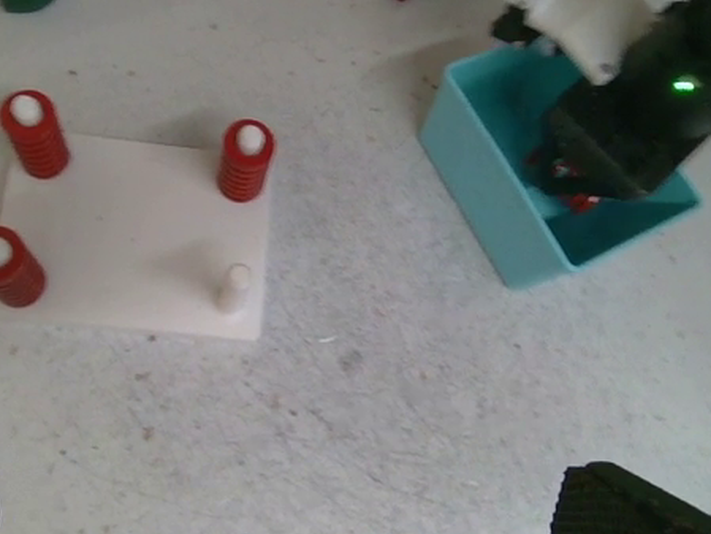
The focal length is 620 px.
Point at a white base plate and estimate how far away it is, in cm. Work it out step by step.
Location: (133, 233)
Opposite edges: (0, 223), (265, 246)
Apparent size = √((265 − 0)² + (246 − 223)²) = 266 px
Actual size ≈ 15.7 cm
Depth = focal length × actual size / apparent size = 620 × 15.7 / 266 = 36.6 cm
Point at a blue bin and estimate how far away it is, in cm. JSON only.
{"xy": [482, 130], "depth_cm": 36.0}
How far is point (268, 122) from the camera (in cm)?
42.2
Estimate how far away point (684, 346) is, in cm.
41.8
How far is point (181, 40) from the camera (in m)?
0.43
